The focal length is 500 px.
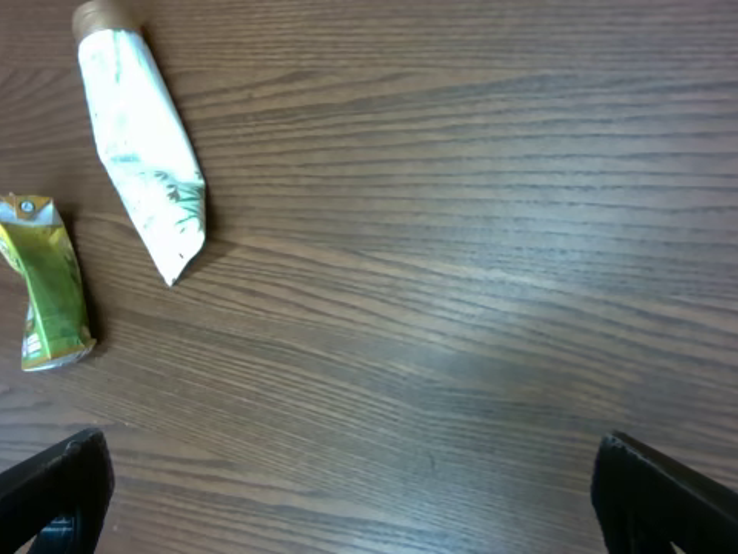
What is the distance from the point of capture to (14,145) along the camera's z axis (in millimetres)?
438

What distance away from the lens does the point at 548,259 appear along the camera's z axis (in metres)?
0.296

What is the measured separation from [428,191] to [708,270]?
159 mm

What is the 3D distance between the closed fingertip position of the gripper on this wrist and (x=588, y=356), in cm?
23.2

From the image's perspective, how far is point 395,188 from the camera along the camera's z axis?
326 millimetres

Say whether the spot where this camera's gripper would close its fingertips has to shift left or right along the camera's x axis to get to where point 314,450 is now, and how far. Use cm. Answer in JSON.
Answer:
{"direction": "left", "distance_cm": 3.3}

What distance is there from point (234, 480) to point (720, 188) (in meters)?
0.354

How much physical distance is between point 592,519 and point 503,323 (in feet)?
0.389

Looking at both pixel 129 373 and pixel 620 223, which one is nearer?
pixel 620 223

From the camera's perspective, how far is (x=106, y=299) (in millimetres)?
398

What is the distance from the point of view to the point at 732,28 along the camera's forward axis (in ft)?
0.889

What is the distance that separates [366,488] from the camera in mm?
325

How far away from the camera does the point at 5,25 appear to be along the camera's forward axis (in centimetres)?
44.8

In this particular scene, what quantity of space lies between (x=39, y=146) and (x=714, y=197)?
1.667 feet

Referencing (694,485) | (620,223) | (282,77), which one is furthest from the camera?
(282,77)

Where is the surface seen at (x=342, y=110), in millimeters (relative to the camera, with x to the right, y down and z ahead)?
(-18, -114, 339)

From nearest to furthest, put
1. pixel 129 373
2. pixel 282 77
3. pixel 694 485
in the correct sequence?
1. pixel 694 485
2. pixel 282 77
3. pixel 129 373

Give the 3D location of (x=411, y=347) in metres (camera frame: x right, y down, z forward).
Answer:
(0.027, 0.044, 0.319)

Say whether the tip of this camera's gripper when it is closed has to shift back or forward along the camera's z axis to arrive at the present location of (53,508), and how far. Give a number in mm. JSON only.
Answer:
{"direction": "back", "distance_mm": 19}

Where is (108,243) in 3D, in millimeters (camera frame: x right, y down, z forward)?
(-214, -27, 400)

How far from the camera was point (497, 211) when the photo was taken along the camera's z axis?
30.5 cm

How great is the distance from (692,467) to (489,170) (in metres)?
0.197

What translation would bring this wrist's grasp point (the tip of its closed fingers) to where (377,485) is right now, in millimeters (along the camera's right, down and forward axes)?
(9, 100, 228)

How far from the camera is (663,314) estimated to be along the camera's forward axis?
0.277 meters

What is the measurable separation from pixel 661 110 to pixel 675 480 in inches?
10.50

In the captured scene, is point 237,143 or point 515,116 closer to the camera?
point 515,116

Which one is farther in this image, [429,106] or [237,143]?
[237,143]
